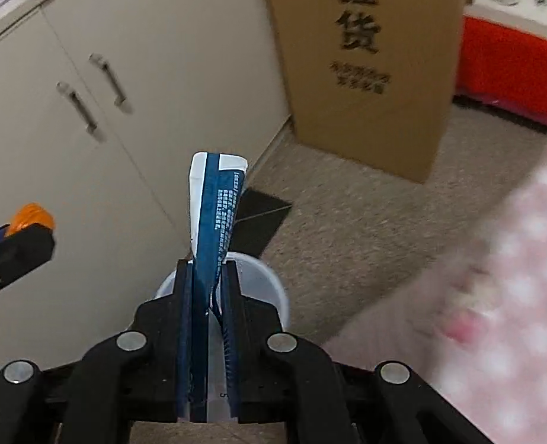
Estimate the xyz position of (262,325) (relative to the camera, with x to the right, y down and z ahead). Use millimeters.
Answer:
(-2, 27, 94)

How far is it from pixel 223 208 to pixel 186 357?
0.055 metres

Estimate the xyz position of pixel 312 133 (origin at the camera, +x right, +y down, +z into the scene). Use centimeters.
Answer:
(12.3, -26.4, 108.4)

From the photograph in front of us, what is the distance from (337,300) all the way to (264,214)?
32.8 cm

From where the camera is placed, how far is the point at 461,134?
1.068 meters

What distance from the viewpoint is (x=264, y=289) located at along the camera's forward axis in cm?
69.9

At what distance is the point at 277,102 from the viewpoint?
3.313 feet

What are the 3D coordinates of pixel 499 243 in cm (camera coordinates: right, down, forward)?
(10.6, 1.3, 14.7)

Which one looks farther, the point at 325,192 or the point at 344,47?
the point at 325,192

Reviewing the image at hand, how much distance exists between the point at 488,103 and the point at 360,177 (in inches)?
21.52

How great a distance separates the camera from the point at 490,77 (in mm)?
954

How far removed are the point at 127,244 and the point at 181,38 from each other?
423 millimetres

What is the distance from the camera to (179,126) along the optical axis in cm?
70.1

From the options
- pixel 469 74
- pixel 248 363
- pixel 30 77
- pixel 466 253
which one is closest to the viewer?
pixel 248 363

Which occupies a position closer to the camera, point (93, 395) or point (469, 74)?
point (93, 395)

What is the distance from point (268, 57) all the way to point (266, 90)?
0.296 ft

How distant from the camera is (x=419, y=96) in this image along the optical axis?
2.550 ft

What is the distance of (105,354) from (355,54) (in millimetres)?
847

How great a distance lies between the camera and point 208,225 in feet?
0.393

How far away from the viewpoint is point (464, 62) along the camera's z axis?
0.964 m

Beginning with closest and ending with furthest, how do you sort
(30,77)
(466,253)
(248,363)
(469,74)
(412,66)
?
(248,363) → (466,253) → (30,77) → (412,66) → (469,74)

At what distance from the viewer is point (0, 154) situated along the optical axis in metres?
0.391

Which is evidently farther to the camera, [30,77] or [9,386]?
[30,77]
